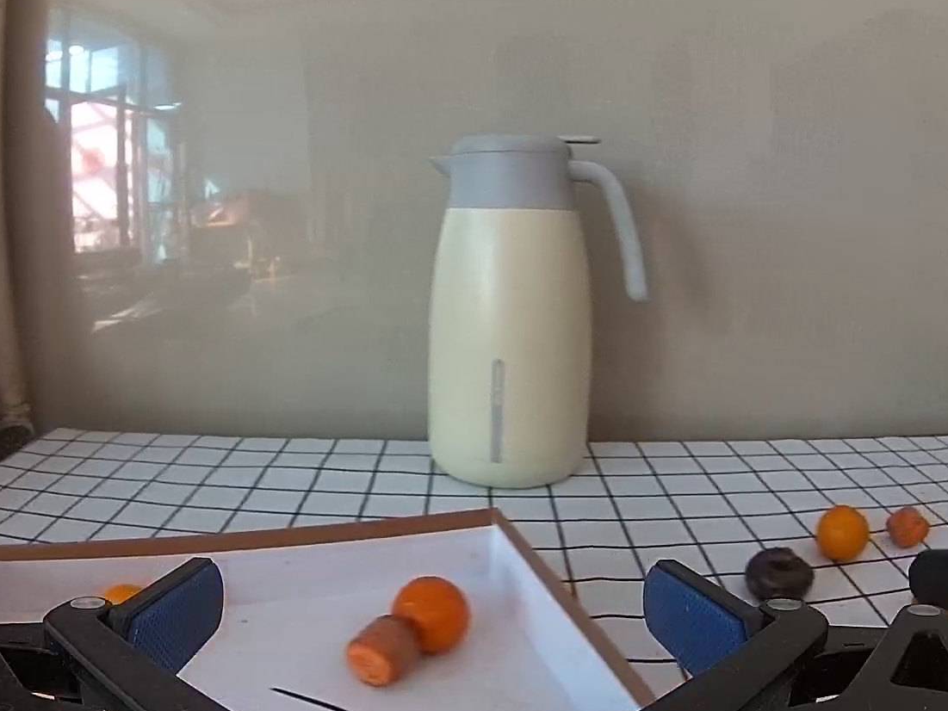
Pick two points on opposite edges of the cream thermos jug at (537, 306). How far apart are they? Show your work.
Real size ≈ 26.9 cm
Edges: (534, 484), (541, 135)
Apparent size = √((541 − 534)² + (484 − 135)²) = 349 px
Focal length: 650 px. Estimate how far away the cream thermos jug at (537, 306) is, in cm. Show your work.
Depth = focal length × real size ÷ apparent size = 650 × 26.9 ÷ 349 = 50.1 cm
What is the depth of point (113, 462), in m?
0.55
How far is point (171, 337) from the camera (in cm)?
64.0
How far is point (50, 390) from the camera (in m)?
0.67
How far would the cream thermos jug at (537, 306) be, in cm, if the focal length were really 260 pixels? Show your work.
Depth = focal length × real size ÷ apparent size = 260 × 26.9 ÷ 349 = 20.0 cm
